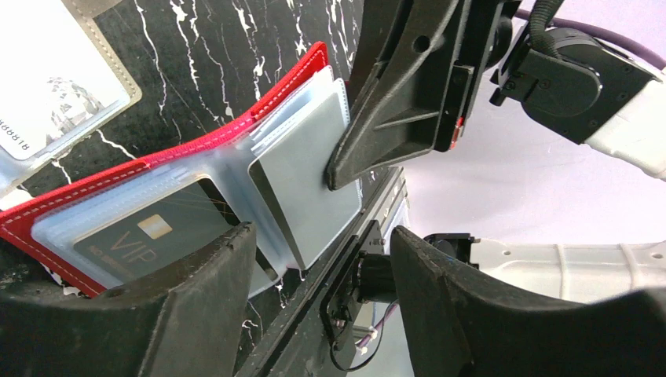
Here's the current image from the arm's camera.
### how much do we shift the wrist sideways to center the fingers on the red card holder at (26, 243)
113 millimeters to the left, more or less.

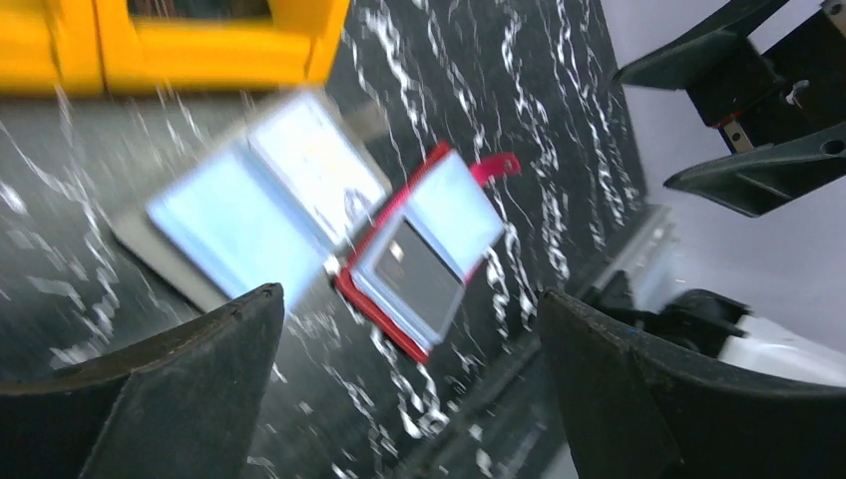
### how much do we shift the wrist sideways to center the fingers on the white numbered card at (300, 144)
72 millimeters to the left, more or less.

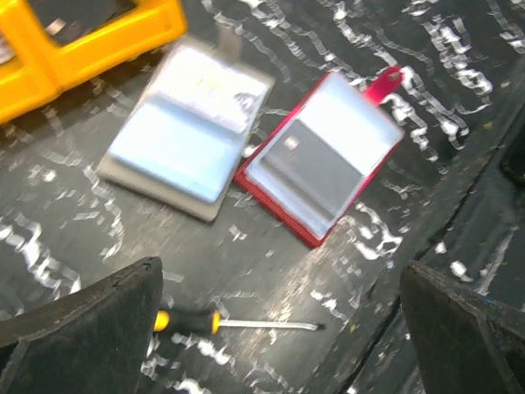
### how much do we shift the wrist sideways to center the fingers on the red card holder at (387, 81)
107 millimeters to the right, more or less.

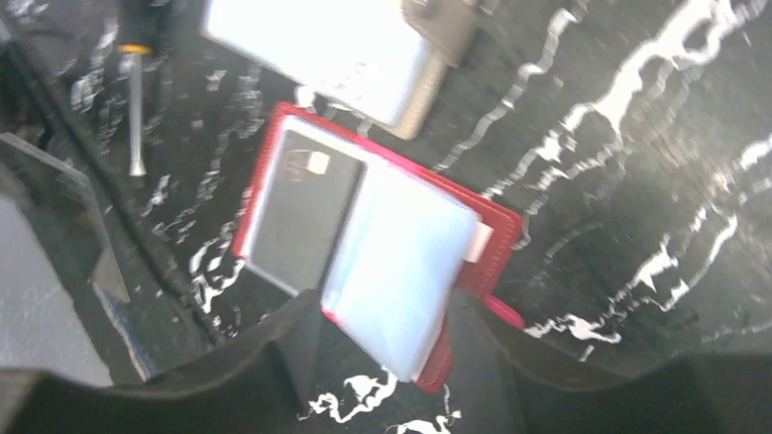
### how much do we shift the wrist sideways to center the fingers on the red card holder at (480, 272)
51 millimeters to the right, more or less.

